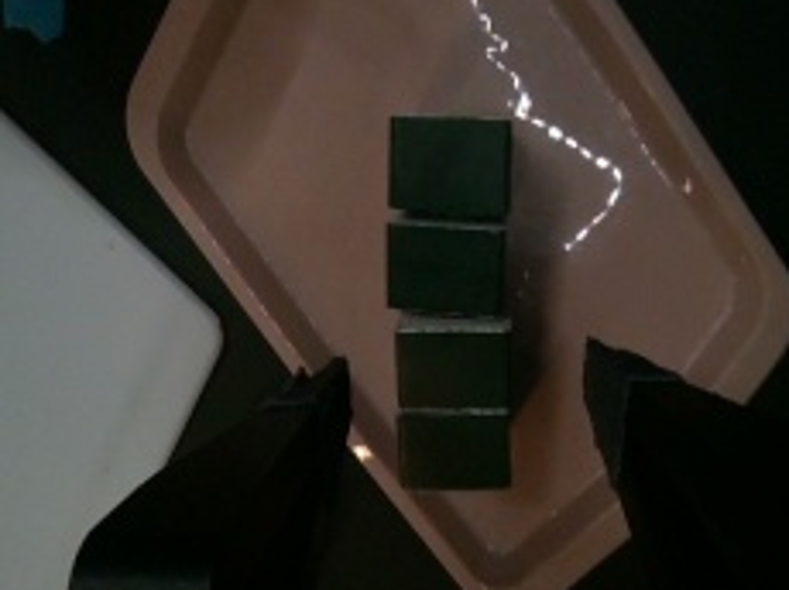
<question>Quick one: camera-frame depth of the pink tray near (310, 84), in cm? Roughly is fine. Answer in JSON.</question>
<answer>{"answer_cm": 19}</answer>
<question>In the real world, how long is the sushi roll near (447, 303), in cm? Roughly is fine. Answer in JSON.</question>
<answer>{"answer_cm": 3}</answer>
